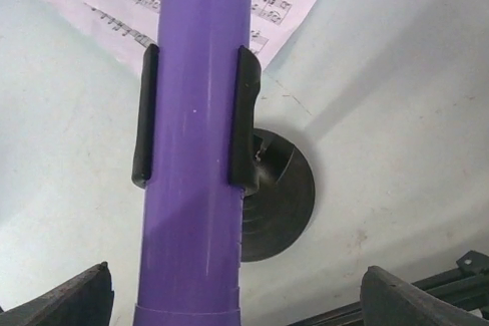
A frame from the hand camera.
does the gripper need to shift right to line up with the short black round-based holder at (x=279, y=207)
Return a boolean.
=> True
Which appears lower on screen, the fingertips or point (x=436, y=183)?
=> The fingertips.
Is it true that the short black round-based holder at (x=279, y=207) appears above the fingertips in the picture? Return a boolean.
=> True.
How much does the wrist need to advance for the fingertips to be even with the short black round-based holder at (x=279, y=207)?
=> 14.4 centimeters.
